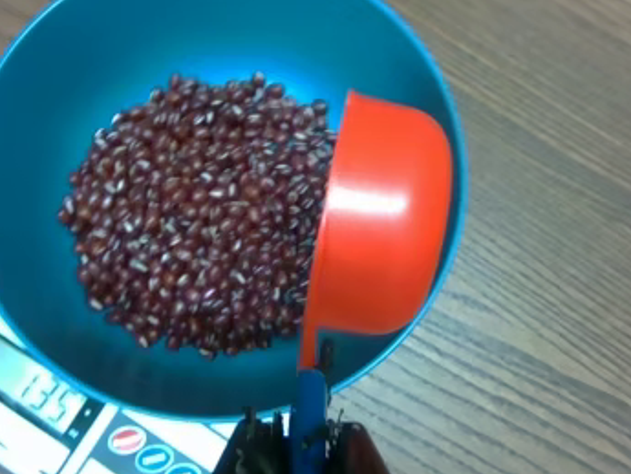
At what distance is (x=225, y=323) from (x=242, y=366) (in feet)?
0.061

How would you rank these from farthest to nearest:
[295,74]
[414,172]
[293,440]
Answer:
1. [295,74]
2. [414,172]
3. [293,440]

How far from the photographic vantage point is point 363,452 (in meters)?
0.080

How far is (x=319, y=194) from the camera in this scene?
0.839 ft

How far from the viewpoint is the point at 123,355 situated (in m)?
0.220

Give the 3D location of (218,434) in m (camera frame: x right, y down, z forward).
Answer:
(-0.041, 0.085, 0.255)

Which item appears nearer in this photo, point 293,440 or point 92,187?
point 293,440

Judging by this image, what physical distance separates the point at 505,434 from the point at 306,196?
15.1 centimetres

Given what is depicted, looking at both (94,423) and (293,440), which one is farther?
(94,423)

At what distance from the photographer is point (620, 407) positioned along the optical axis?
0.292 meters

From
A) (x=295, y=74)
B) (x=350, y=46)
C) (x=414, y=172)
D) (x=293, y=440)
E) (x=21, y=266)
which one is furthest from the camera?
(x=295, y=74)

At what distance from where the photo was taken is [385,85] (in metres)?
0.236

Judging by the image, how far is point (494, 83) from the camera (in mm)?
327

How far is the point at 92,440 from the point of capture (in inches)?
10.04

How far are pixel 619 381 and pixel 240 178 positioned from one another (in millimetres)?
213

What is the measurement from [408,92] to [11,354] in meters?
0.202

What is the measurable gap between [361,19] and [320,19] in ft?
0.063

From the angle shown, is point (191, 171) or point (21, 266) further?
point (191, 171)

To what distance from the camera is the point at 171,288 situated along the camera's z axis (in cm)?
23.5

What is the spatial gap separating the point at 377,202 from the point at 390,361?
172 mm

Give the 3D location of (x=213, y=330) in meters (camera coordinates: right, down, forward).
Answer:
(-0.041, 0.037, 0.238)

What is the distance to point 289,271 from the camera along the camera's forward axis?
24.6 centimetres

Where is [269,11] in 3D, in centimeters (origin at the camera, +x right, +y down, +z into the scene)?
(-1.8, -9.1, 23.9)
